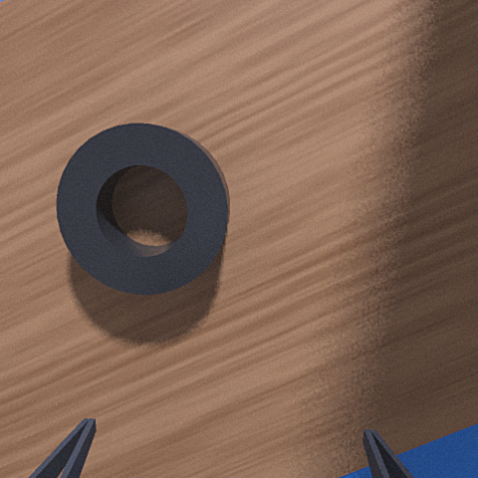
Where does the roll of tape at [100, 224] sit laterally compared with the fingertips?
4.7 cm to the left
Pixel [291, 94] — left of the gripper or not? (yes/no)
No
From the wrist cam's point of view, where is pixel [305, 298] relative to the gripper's aim, horizontally and vertically?
2.9 cm to the right and 1.2 cm up
